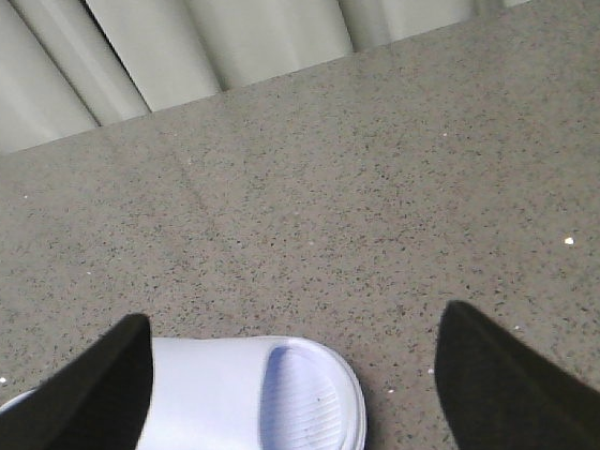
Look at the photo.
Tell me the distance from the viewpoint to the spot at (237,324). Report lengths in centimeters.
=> 36.1 centimetres
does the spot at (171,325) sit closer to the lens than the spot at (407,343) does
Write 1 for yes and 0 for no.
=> 0
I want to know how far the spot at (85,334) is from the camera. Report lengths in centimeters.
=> 40.2 centimetres
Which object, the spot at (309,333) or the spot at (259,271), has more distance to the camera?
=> The spot at (259,271)
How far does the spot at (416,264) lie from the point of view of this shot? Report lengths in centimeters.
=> 34.9 centimetres
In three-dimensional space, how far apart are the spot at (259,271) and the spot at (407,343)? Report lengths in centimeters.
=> 12.8 centimetres
